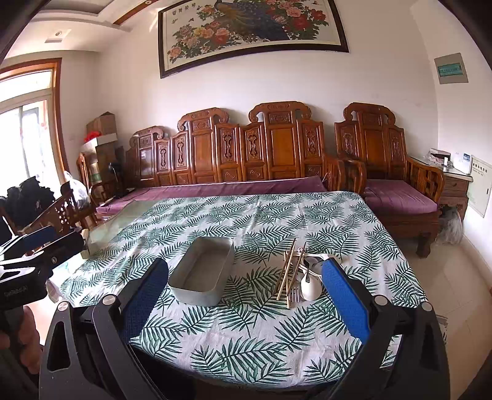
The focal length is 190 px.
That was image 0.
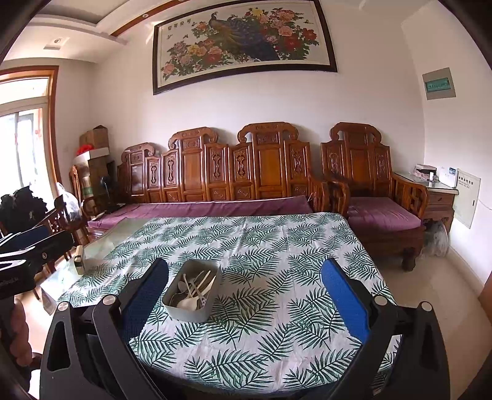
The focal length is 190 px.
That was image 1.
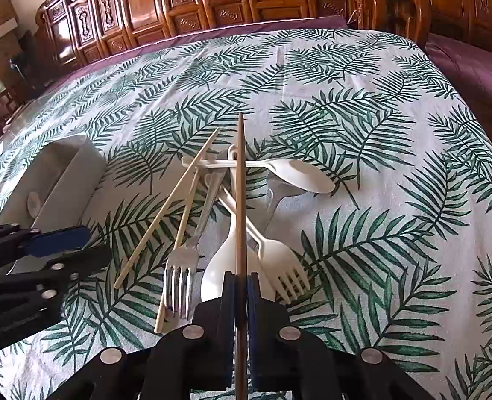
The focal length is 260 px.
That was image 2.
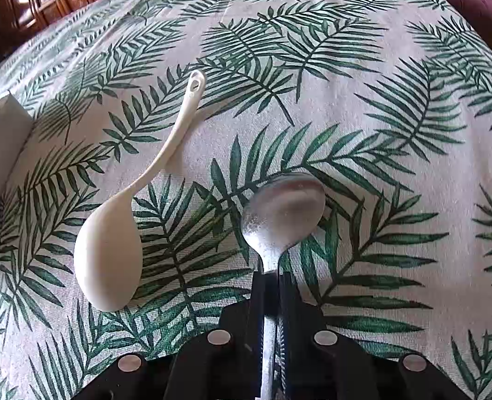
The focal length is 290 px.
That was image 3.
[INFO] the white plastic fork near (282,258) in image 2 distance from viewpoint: 0.18 metres
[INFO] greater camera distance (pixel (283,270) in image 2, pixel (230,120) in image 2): pixel (230,120) in image 2
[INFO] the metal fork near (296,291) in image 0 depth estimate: 0.39 metres
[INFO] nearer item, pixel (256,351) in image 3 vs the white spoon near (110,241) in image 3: pixel (256,351) in image 3
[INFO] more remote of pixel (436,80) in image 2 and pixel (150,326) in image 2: pixel (436,80) in image 2
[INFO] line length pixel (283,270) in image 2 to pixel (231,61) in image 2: 0.43 metres
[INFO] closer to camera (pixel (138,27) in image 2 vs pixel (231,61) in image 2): pixel (231,61) in image 2
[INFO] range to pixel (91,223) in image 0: 1.53 metres
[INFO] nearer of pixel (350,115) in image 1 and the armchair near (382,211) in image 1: the armchair near (382,211) in image 1
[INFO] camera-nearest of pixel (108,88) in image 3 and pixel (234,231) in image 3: pixel (234,231) in image 3
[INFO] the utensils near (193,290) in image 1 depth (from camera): 0.50 metres
